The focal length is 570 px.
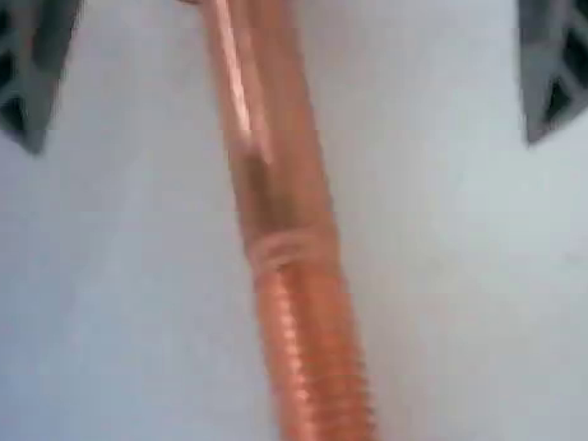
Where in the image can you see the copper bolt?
(288, 241)

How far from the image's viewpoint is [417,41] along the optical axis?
0.130 metres

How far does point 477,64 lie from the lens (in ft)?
0.431

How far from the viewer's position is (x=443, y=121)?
13.5 cm

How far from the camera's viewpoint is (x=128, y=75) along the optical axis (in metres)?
0.136

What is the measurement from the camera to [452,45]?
0.130 meters

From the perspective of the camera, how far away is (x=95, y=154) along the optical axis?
14.3 centimetres

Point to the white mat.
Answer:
[555,366]
